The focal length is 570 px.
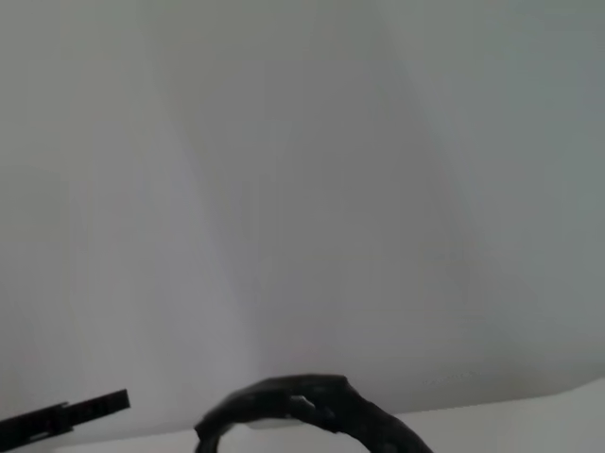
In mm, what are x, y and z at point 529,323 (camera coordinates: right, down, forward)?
(185, 80, 483)

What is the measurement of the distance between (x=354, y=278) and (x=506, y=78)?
22.2cm

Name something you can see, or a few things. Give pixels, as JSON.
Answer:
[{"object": "handle", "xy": [302, 406]}]

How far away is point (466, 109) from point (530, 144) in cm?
5.6

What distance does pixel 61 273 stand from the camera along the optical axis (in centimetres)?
71.2

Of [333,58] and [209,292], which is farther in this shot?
[209,292]

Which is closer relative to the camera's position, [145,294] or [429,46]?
[429,46]

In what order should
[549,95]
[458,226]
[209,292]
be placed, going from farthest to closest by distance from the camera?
1. [209,292]
2. [458,226]
3. [549,95]

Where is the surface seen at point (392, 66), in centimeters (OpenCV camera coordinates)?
(6.9, -13.4, 47.5)

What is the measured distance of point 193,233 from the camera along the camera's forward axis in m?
0.613

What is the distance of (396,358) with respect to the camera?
544mm

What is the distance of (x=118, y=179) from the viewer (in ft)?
2.092

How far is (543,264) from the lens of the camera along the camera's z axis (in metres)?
0.466

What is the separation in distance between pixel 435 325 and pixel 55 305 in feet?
1.591

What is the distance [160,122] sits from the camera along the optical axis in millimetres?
594

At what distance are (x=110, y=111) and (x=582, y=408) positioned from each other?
52.9 centimetres

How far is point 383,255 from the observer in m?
0.526

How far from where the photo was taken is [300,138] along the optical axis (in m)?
0.532
